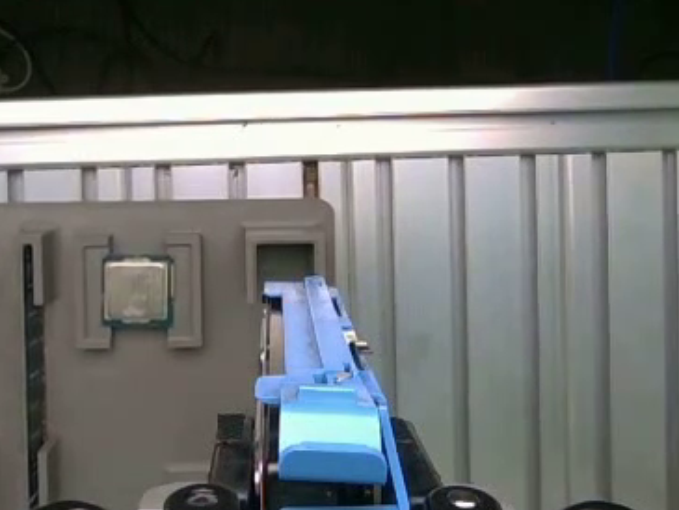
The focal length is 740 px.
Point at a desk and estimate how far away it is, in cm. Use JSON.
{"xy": [614, 322], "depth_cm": 40.9}
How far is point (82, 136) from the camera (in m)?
0.398
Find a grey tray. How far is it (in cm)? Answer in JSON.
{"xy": [146, 423], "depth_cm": 39.1}
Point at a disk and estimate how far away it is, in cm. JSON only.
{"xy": [309, 341], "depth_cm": 18.1}
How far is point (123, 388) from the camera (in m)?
0.390
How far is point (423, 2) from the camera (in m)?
1.252
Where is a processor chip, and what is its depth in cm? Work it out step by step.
Position in the image: (134, 291)
Edges: (103, 292), (170, 292)
Size in the image = 170 − 103 = 67 px
Real size ≈ 3.5 cm
Depth = focal length × real size / size in the image = 740 × 3.5 / 67 = 38.7 cm
